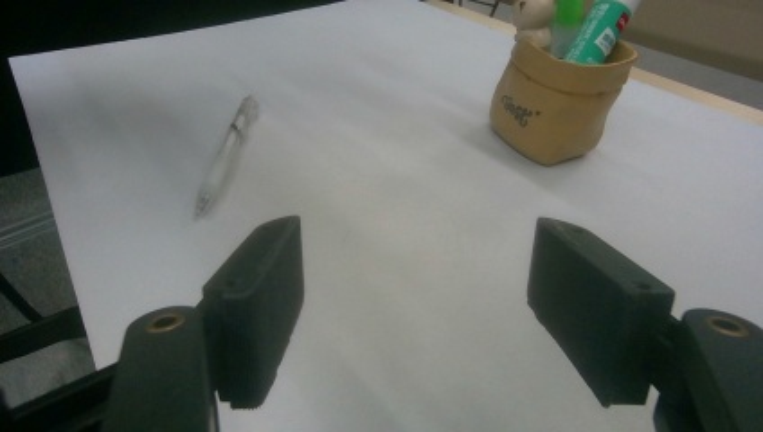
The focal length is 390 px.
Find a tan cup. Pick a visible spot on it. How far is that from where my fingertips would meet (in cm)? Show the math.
Where the fingertips would meet: pixel (411, 239), depth ≈ 11.2 cm
Tan cup: pixel (555, 96), depth ≈ 25.5 cm
Ahead = object depth - fingertip depth = 25.5 - 11.2 = 14.3 cm
Right of the fingertips ≈ 10.5 cm
Down from the fingertips ≈ -8.5 cm
Total distance = √(ahead² + right² + down²) = √(14.3² + 10.5² + (-8.5)²) = 19.7 cm
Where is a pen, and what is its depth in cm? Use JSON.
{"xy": [215, 180], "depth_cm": 25.4}
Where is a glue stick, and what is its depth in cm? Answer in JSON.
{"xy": [589, 45], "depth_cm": 25.3}
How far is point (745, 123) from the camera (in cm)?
34.9
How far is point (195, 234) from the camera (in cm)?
22.8
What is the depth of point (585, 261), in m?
0.078
